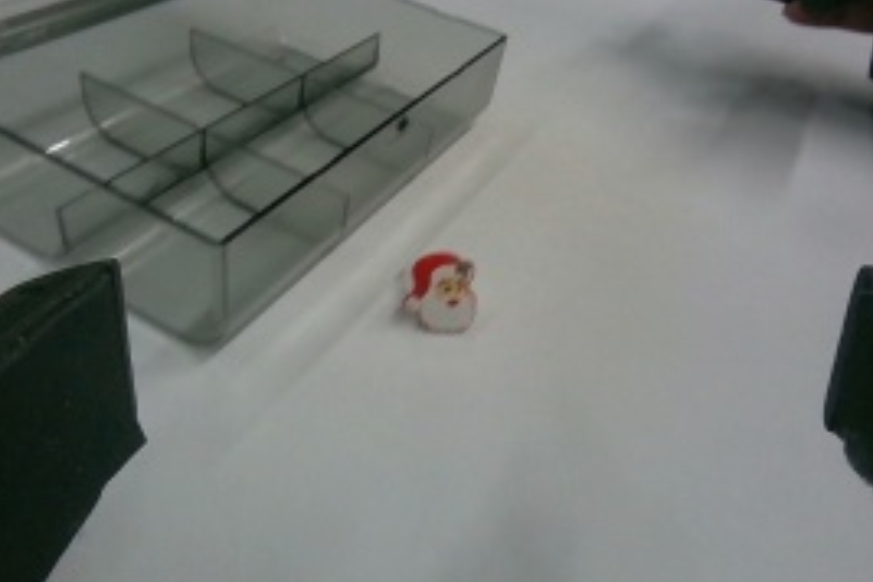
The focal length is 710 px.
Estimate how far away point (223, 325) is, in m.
0.20
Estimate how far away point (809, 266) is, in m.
0.29
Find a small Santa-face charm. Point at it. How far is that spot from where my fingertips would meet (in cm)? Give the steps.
Where the fingertips would meet: pixel (472, 309), depth ~ 11.4 cm
Small Santa-face charm: pixel (439, 302), depth ~ 22.1 cm
Ahead = object depth - fingertip depth = 22.1 - 11.4 = 10.7 cm
Right of the fingertips ~ -0.1 cm
Down from the fingertips ~ 0.5 cm
Total distance = sqrt(ahead**2 + right**2 + down**2) = sqrt(10.7**2 + (-0.1)**2 + 0.5**2) = 10.7 cm
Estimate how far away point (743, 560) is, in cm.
18.4
